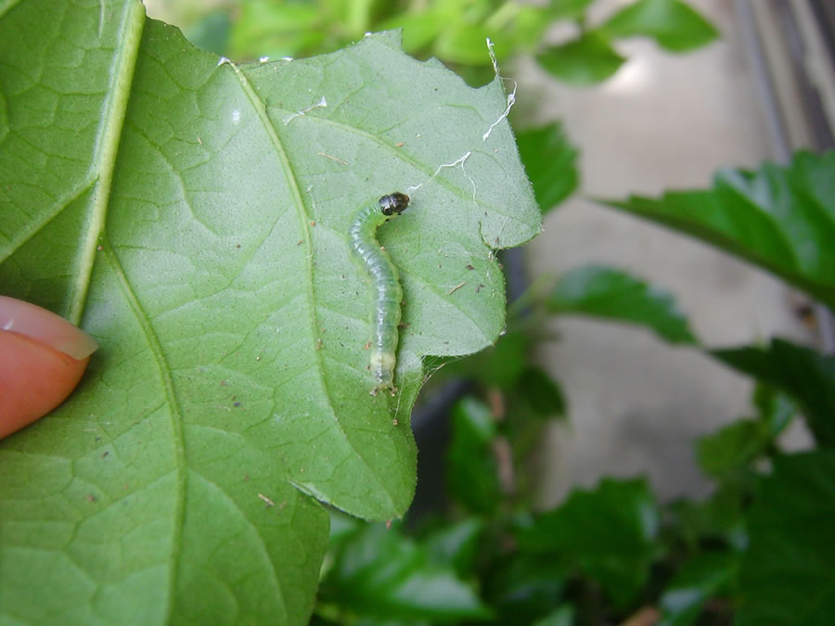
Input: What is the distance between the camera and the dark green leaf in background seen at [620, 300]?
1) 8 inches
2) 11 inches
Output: 2)
